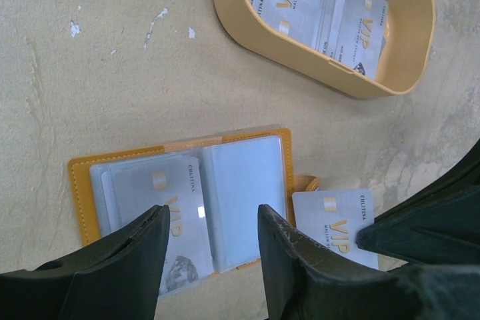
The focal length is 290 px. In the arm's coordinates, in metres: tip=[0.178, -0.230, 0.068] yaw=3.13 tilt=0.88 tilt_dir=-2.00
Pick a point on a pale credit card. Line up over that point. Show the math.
Pale credit card: pixel (334, 213)
Going straight down, the gripper lands at: (184, 197)
Error right in the image ≈ 0.100 m
Error up in the image ≈ -0.014 m
Image right, in the arm's axes = (cos(yaw), sin(yaw)) = (cos(3.13), sin(3.13)) = (-1.000, 0.012)
Image up, in the arm's axes = (-sin(yaw), cos(yaw)) = (-0.012, -1.000)
Move = error right × image right + error up × image up = 0.100 × (-1.000, 0.012) + (-0.014) × (-0.012, -1.000) = (-0.100, 0.015) m
New position = tip + move = (0.178, -0.230) + (-0.100, 0.015) = (0.078, -0.215) m
Length of the move = √((-0.100)² + 0.015²) = 0.101 m
Lined up before the move (within 0.02 m)? 0.101 ≥ 0.02, so no
